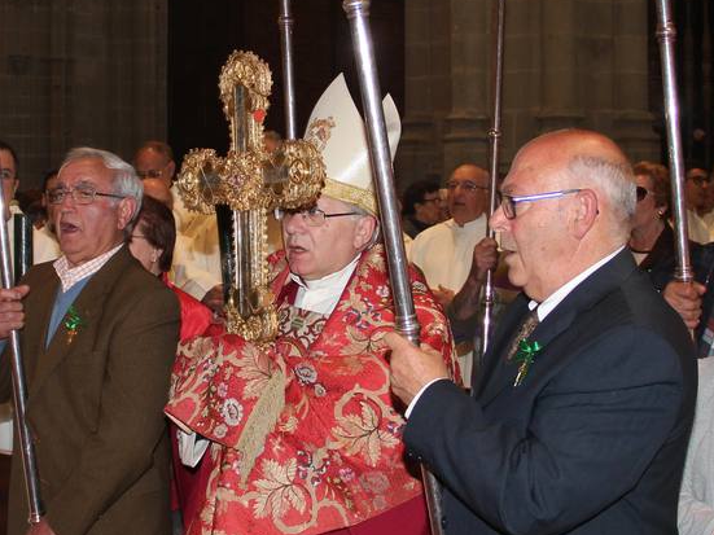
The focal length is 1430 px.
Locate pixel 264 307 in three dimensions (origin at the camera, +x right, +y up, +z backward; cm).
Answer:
(-20, -9, -317)

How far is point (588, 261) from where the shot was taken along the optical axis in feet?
8.38

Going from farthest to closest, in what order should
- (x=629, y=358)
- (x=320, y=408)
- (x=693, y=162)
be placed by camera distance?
(x=693, y=162) → (x=320, y=408) → (x=629, y=358)

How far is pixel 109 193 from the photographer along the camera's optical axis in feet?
12.2

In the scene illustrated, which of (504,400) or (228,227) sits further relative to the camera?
(228,227)

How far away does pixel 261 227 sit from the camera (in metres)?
3.14

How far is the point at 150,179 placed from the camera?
729cm

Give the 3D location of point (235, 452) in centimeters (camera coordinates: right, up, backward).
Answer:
(-27, -41, -316)

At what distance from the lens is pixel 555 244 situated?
100 inches

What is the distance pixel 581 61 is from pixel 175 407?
7668 mm

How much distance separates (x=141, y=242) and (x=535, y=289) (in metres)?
2.03

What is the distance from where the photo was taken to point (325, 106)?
11.2ft

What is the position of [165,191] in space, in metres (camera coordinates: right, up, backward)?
(-0.94, 0.38, -6.99)

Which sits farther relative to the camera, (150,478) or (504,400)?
(150,478)

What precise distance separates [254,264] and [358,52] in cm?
78

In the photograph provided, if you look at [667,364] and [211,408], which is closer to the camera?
[667,364]

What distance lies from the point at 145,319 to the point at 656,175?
13.0 feet

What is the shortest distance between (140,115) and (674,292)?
11.5 metres

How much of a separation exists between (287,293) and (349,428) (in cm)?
51

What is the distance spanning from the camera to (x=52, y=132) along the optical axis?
14.5m

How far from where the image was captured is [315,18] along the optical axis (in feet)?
54.4

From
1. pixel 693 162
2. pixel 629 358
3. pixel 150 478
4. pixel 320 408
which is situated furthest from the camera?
pixel 693 162

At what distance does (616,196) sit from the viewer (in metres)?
2.55
